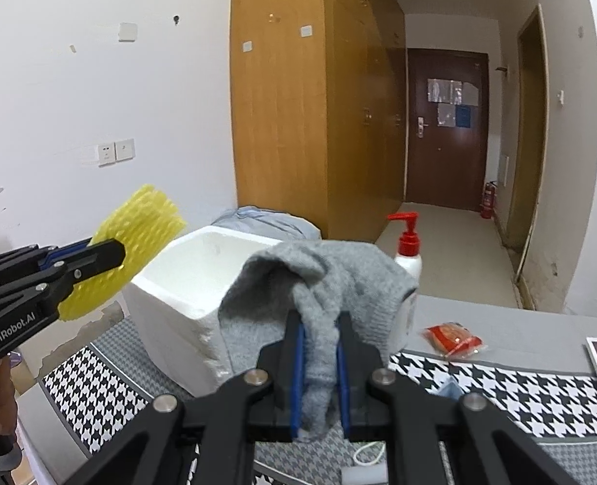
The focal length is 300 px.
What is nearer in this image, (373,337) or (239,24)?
(373,337)

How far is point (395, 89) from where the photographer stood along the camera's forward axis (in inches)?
104.88

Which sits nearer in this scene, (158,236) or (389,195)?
(158,236)

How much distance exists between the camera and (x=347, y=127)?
161.0cm

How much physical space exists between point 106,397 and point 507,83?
373.7cm

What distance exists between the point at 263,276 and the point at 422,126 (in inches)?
150.55

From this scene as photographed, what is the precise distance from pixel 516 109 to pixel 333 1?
2045 mm

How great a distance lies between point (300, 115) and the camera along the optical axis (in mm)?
1397

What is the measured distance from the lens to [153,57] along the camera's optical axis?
1037mm

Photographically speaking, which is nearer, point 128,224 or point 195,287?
point 128,224

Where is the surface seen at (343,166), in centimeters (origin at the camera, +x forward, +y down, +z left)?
(162.8, -42.5, -24.7)

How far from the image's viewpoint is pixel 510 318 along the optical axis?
0.418 meters

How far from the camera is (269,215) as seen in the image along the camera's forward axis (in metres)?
1.631

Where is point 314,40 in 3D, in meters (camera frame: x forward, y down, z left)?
(1.206, -0.977, -0.063)

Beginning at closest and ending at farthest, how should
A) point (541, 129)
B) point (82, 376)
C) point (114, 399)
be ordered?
1. point (114, 399)
2. point (82, 376)
3. point (541, 129)

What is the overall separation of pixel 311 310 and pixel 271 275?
2.7 cm

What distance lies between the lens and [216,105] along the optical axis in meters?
1.466

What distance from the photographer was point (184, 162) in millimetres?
1368

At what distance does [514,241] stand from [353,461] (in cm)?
283.1

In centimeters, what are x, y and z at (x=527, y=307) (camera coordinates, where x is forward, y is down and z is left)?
(143.9, 41.8, -142.8)

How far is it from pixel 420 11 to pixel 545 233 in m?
3.109

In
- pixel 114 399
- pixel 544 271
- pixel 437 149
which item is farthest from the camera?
pixel 437 149

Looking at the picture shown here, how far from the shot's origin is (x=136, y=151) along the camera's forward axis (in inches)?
43.62
